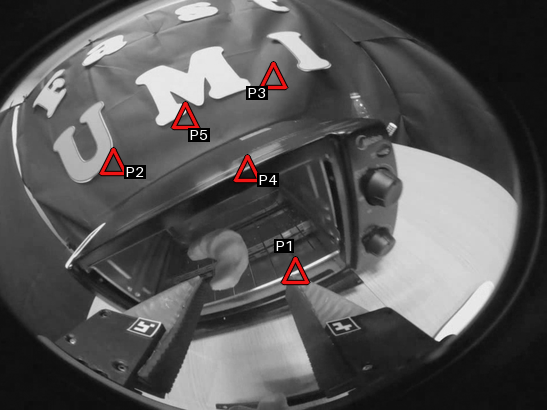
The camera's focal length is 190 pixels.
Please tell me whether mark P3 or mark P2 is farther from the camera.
mark P3

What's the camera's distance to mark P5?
18.9 inches

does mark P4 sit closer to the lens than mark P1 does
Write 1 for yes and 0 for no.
1

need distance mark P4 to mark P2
24.8 inches

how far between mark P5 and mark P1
23.2 inches

